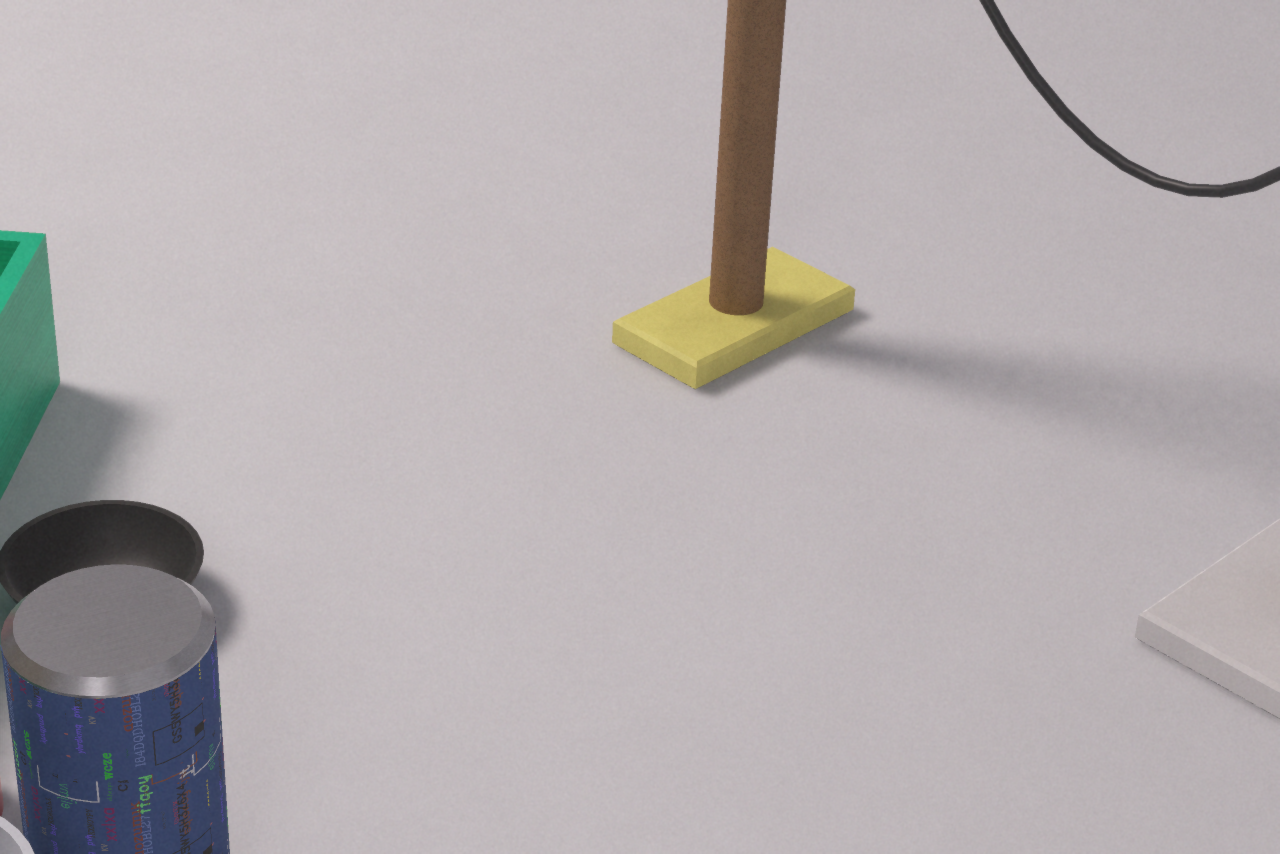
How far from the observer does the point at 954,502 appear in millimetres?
1093

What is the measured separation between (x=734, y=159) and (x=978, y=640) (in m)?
0.259

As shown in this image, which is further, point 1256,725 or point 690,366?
point 690,366

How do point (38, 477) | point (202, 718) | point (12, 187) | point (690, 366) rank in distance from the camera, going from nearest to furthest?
point (202, 718) < point (38, 477) < point (690, 366) < point (12, 187)

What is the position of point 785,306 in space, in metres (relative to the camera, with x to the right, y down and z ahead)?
(0.068, -0.056, 1.196)

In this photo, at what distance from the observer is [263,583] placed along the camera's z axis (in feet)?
3.365

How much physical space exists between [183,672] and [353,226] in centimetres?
51.6

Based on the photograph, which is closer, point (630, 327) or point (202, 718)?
point (202, 718)

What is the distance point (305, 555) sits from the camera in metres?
1.043

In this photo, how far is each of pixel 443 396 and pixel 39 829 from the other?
37.3cm

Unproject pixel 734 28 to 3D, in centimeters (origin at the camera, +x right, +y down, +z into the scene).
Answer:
(4.1, -17.2, 111.4)

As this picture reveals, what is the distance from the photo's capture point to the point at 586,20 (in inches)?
58.81

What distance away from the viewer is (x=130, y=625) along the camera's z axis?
80.1 cm

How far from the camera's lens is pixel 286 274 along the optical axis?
1.233m

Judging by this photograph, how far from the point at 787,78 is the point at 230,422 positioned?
0.453 m

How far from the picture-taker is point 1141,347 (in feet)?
3.961

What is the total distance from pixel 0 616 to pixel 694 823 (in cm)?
28.9

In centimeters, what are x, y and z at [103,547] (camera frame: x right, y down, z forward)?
(-21.4, 4.8, 102.7)

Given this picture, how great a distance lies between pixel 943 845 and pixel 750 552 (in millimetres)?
185

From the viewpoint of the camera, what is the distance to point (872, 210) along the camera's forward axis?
131.1 centimetres

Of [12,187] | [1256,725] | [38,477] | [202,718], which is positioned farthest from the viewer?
[12,187]

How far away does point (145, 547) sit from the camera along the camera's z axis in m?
1.026
